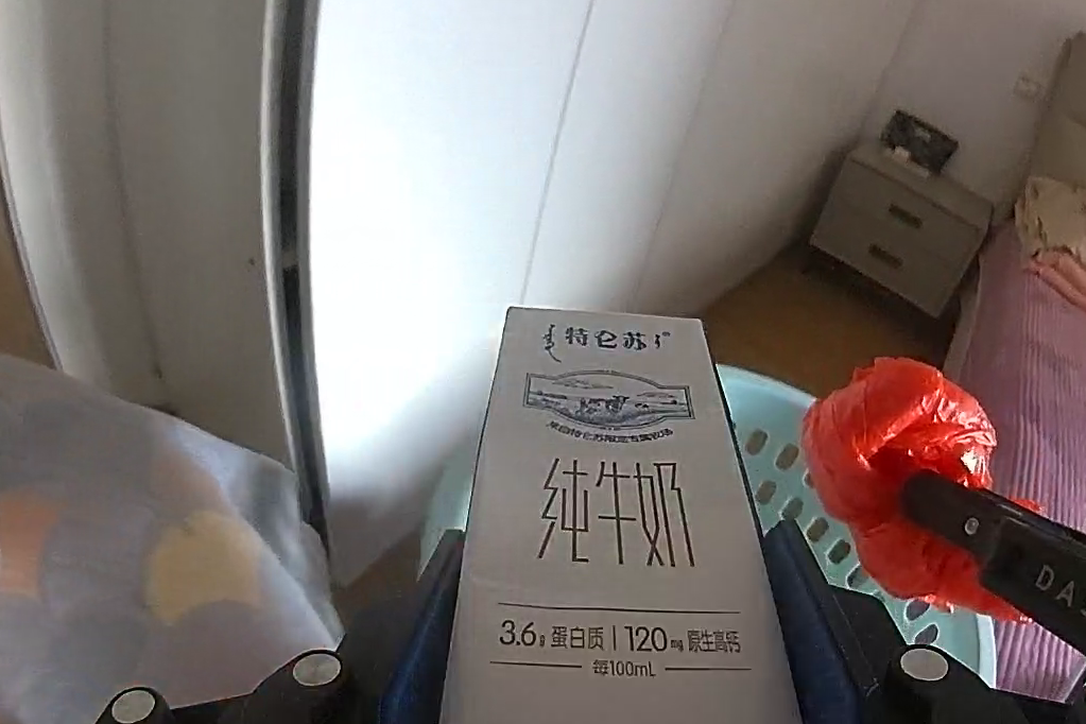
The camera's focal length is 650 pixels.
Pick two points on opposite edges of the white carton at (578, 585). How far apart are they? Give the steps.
Real size ≈ 5.0 cm
Edge pixels: (459, 578), (771, 598)
Size in the image = √((771 - 459)² + (598 - 578)²) = 313 px
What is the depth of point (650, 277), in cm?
126.0
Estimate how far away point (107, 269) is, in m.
0.821
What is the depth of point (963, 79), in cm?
180.1
